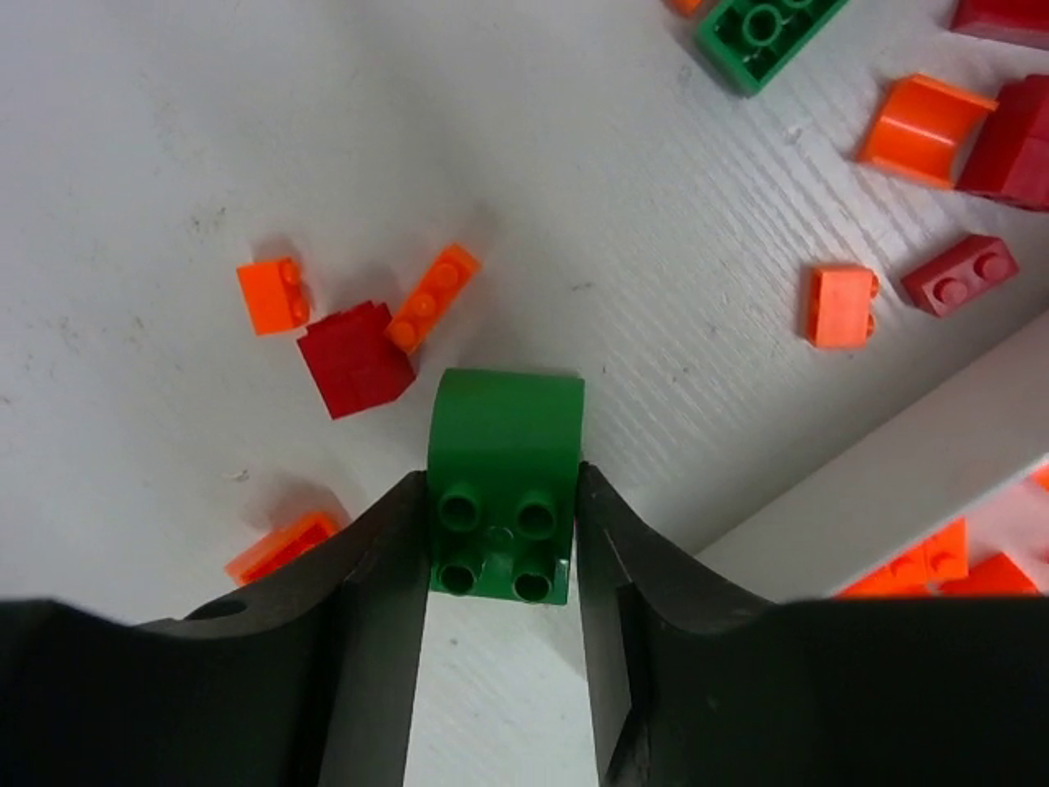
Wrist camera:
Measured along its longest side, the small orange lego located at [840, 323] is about 16 mm.
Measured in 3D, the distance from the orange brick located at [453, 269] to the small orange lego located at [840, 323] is 79 mm.
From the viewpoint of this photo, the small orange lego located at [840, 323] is 129 mm away.
